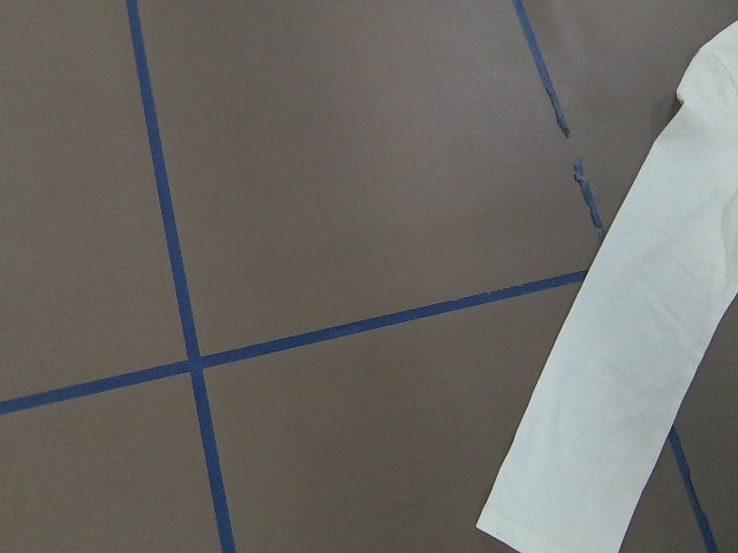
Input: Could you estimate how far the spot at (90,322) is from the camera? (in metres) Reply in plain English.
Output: The estimated depth of the spot at (90,322) from the camera is 0.438 metres.
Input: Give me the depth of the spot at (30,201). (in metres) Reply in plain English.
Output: The range from the camera to the spot at (30,201) is 0.454 metres.
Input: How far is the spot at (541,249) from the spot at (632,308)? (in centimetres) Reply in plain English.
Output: The spot at (632,308) lies at a distance from the spot at (541,249) of about 10.4 centimetres.
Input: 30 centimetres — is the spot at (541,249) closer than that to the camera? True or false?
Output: False
